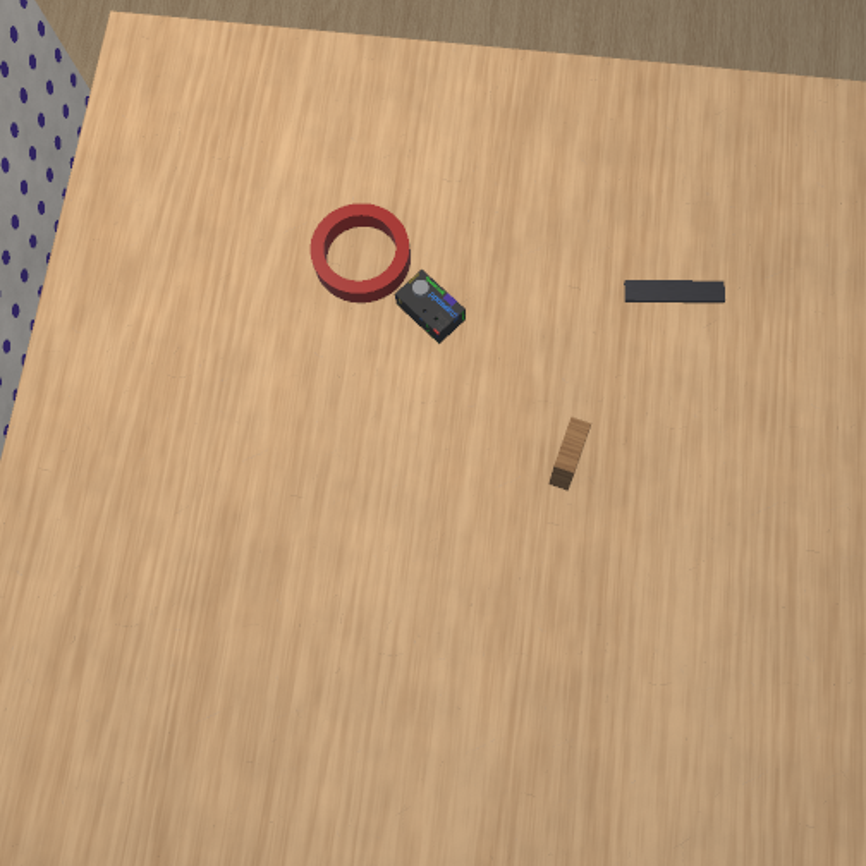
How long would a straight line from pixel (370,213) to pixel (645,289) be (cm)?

30.2

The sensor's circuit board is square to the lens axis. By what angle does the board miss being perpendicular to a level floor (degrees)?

72

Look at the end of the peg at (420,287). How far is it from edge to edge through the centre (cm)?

1.7

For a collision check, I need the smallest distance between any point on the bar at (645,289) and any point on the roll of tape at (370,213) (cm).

22.9

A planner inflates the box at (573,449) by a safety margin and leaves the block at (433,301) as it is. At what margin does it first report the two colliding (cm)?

16.4

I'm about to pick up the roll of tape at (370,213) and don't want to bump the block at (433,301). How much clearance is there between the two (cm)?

1.3

